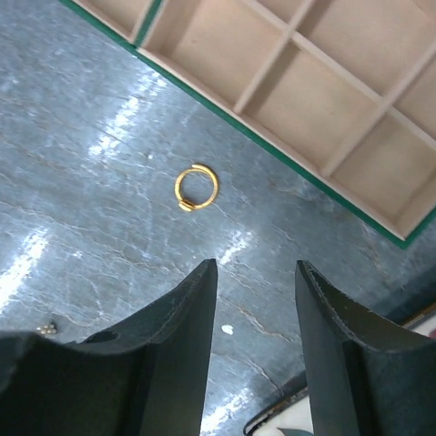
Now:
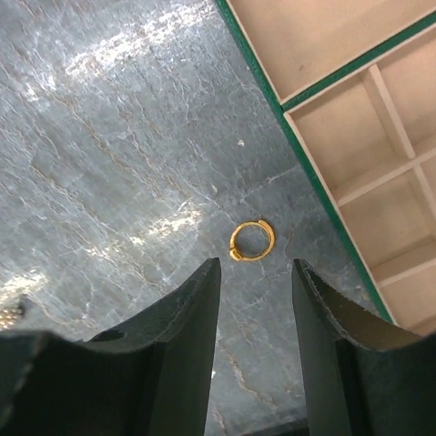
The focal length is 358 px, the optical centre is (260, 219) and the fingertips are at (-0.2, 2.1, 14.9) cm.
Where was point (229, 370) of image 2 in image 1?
[244, 319]
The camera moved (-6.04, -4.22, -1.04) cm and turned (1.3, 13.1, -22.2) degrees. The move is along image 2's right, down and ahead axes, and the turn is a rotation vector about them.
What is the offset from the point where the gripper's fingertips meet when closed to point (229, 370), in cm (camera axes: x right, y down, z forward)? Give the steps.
Same point in image 1: (244, 319)
Lens distortion: small
With the camera's turn undone = (244, 319) rotated by (-1.3, -13.1, 22.2) degrees = (120, 302)
Disparity in x = 120 - 229 = -109 px
Pixels from centre = 120 - 260 = -140 px
Depth = (focal length * move right - pixels from centre * move ahead) / disparity = (358 * (-6.04) - (-140) * (-1.04)) / (-109) = (-2162.32 - 145.6) / (-109) = -2307.92 / (-109) = 21.2 cm
Right of the camera = (x - centre x) * depth / focal length = (229 - 260) * 21.2 / 358 = -1.8 cm
Down from the camera = (y - centre y) * depth / focal length = (370 - 219) * 21.2 / 358 = 8.9 cm
From the fingertips = (right, down, depth) - fingertips = (-1.8, 8.9, 21.2) - (-0.2, 2.1, 14.9) = (-1.6, 6.8, 6.3) cm
Between the fingers? no
